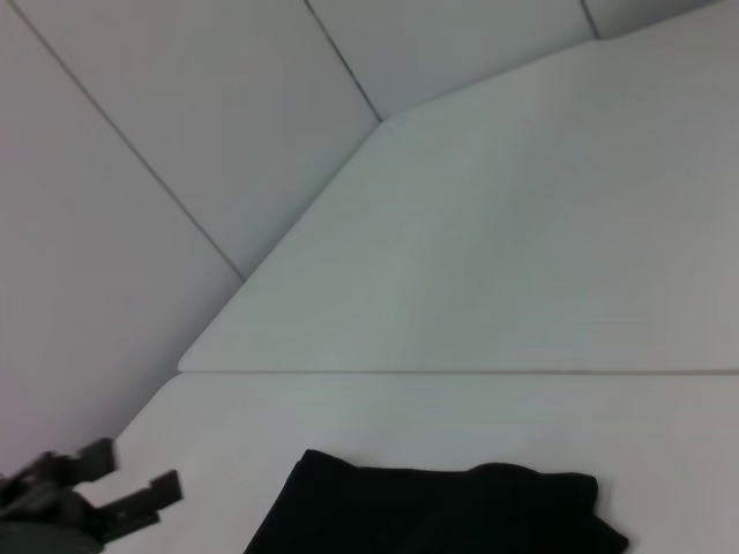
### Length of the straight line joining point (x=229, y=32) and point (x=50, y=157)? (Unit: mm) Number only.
332

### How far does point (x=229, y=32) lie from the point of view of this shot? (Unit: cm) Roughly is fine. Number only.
104

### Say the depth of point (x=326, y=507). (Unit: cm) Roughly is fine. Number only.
52

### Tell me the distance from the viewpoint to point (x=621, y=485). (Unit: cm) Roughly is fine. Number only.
40

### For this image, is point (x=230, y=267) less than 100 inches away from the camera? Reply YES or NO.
YES

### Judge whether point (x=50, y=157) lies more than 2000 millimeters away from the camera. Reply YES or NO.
NO

